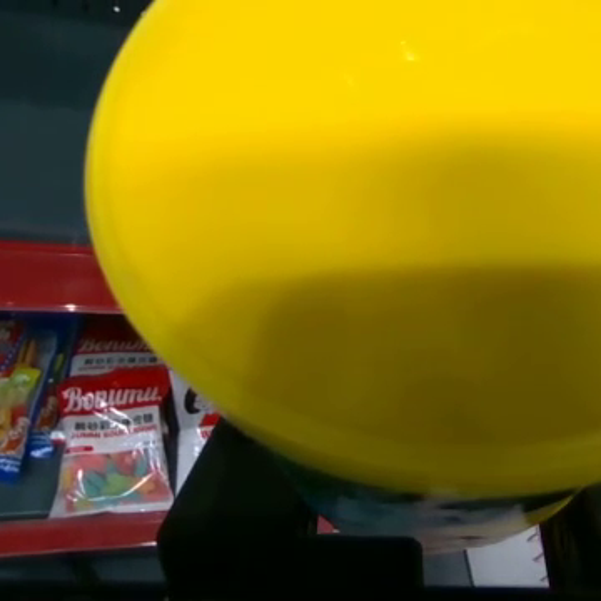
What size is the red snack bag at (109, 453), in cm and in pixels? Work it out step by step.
True span ~ 16.2 cm
Edge pixels: (107, 374), (111, 510)
Span in the image = sqrt((111 - 107)**2 + (510 - 374)**2) = 136 px
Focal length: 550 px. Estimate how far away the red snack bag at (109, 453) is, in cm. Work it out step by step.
Distance = focal length * true span / span in the image = 550 * 16.2 / 136 = 65.5 cm
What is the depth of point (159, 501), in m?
0.623
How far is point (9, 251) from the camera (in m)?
0.296
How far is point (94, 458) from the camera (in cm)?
62.6
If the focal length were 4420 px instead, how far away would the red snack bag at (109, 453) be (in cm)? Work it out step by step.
Distance = focal length * true span / span in the image = 4420 * 16.2 / 136 = 526.5 cm
